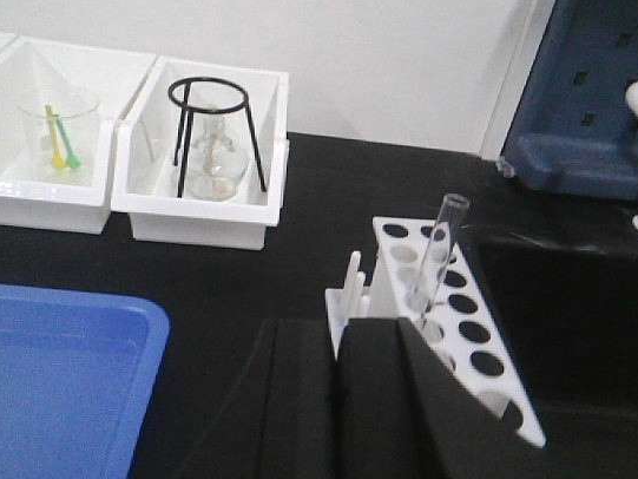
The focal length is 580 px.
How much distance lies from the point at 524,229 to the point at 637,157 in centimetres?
23.8

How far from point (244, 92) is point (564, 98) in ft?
1.442

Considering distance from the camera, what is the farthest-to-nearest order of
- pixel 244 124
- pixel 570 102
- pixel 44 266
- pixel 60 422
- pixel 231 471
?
pixel 570 102 > pixel 244 124 > pixel 44 266 > pixel 60 422 > pixel 231 471

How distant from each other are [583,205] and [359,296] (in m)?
0.433

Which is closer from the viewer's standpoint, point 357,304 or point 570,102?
point 357,304

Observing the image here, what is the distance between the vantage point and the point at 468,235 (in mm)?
676

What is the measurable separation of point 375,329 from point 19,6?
0.770 metres

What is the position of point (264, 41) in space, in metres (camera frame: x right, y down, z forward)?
(-0.070, -0.257, 0.742)

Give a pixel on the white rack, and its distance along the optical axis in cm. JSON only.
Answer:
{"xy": [477, 330], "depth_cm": 41.9}

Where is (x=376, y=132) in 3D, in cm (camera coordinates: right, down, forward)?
(8.4, -15.4, 82.6)

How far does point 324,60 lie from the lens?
0.758 metres

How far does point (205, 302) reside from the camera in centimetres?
53.6

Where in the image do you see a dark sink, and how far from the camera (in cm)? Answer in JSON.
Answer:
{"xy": [618, 342], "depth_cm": 67.2}

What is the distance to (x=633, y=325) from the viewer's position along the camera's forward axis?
0.683 meters

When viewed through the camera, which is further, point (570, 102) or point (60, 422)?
point (570, 102)

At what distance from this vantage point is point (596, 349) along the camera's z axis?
0.671 metres

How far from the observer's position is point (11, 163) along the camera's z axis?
657mm

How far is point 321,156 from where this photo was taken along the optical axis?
0.780m

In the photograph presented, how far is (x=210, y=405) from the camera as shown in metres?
0.454
